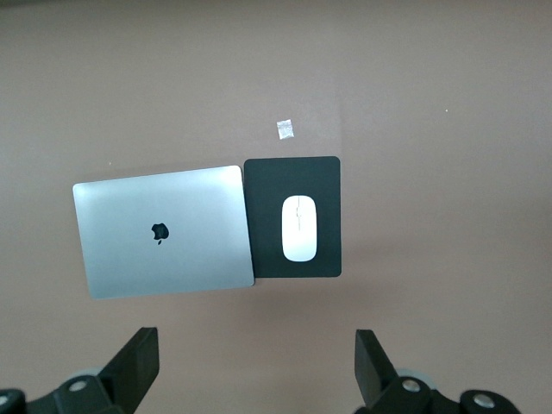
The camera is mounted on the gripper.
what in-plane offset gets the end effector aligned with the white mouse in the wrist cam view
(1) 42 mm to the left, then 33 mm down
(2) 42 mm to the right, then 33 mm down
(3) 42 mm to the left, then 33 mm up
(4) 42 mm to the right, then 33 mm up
4

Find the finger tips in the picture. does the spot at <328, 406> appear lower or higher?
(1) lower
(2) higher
1

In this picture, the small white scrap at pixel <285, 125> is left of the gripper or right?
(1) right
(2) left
1

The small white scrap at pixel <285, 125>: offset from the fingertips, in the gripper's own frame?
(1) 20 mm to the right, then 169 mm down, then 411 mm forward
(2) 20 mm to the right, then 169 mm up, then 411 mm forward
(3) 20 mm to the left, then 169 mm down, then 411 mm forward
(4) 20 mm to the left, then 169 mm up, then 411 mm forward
2

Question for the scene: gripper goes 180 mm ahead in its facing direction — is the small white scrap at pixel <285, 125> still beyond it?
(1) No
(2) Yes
2

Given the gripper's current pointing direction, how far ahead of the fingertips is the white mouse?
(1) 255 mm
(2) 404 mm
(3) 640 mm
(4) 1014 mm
2

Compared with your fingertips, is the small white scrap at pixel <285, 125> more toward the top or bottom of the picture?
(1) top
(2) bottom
1

